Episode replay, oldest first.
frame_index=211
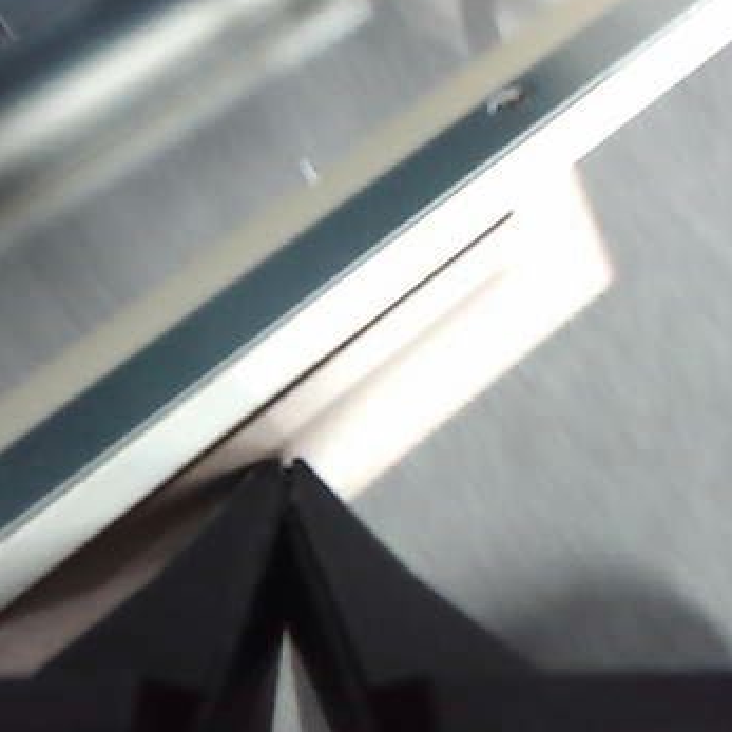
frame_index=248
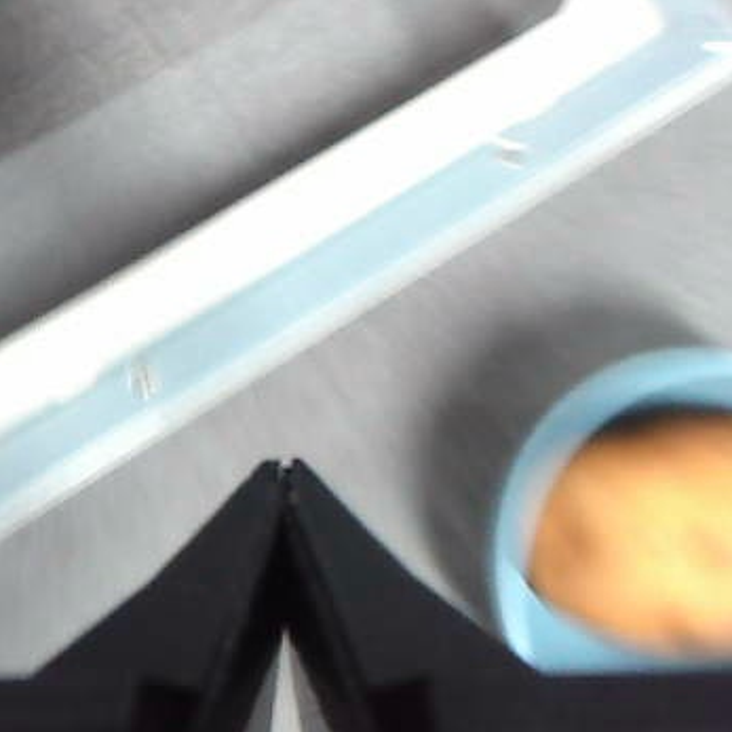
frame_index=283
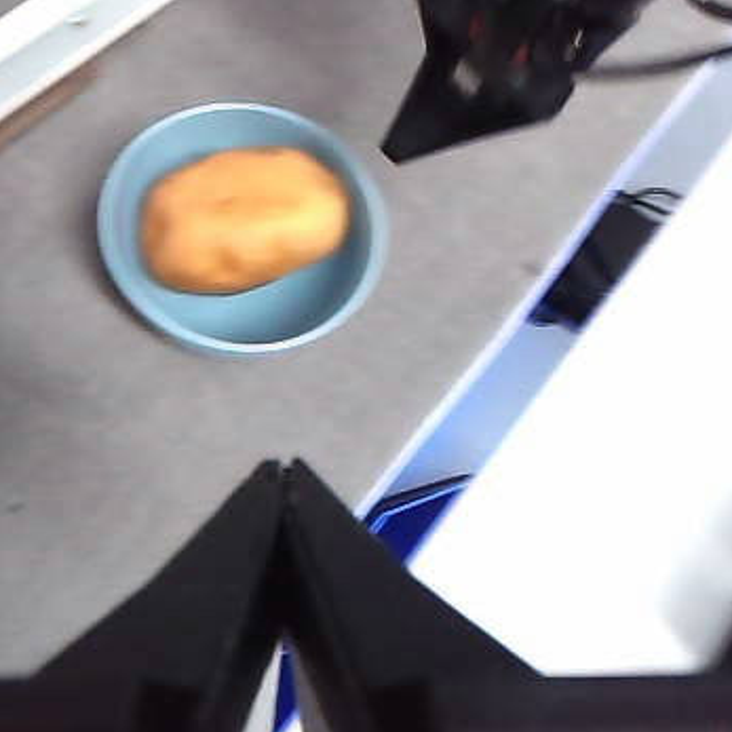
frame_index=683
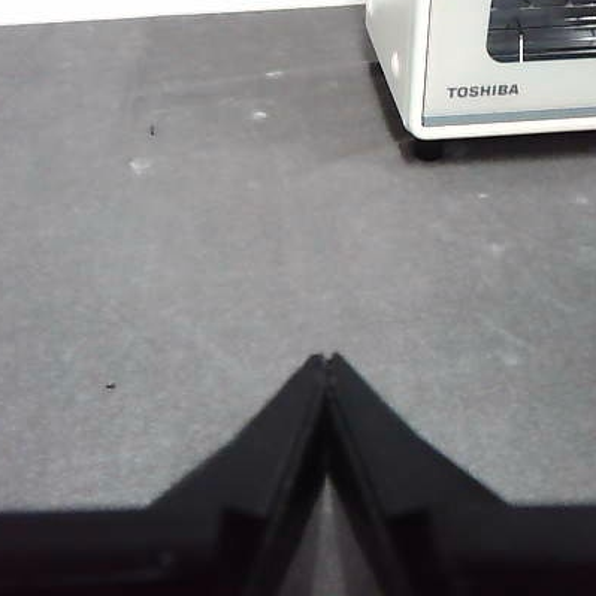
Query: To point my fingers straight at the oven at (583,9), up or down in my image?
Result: Up.
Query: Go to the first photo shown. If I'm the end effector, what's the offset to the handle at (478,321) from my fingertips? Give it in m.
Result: Right 0.031 meters, then up 0.012 meters, then forward 0.042 meters.
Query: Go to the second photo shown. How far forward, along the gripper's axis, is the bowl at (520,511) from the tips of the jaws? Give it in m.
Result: 0.129 meters.
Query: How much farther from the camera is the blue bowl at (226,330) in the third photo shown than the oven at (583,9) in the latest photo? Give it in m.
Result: 0.079 meters.
